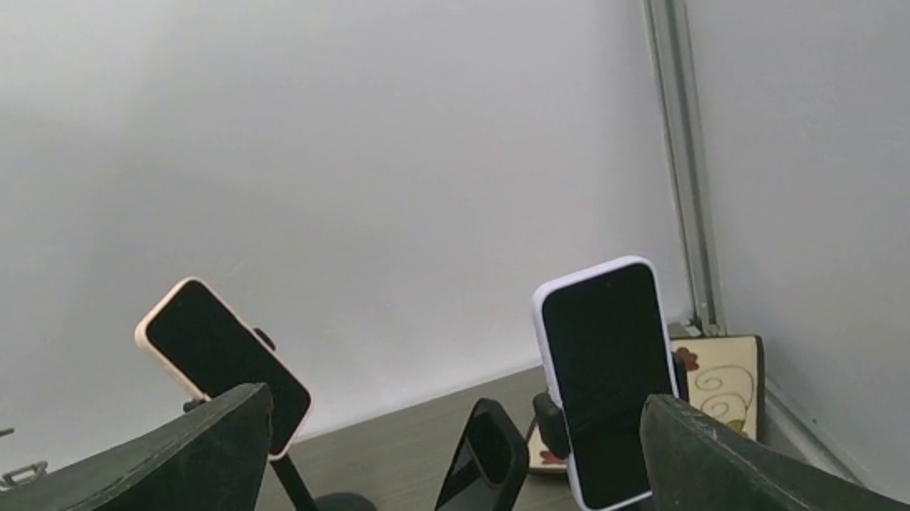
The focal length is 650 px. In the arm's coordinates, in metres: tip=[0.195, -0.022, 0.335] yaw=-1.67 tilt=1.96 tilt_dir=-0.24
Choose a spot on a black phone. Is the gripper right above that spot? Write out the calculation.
Black phone: at (489, 463)
Going straight down, the gripper lands: below the image
Offset right in the image ~ -0.033 m
Offset up in the image ~ 0.193 m
Image right, in the arm's axes = (cos(yaw), sin(yaw)) = (cos(-1.67), sin(-1.67)) = (-0.099, -0.995)
Image up, in the arm's axes = (-sin(yaw), cos(yaw)) = (0.995, -0.099)
Move = offset right * image right + offset up * image up = -0.033 * (-0.099, -0.995) + 0.193 * (0.995, -0.099) = (0.195, 0.014) m
Goal = tip + move = (0.195, -0.022) + (0.195, 0.014) = (0.390, -0.008) m
Distance to move = sqrt(0.195**2 + 0.014**2) = 0.196 m
Lined up (within 0.02 m)? 0.196 >= 0.02, so no
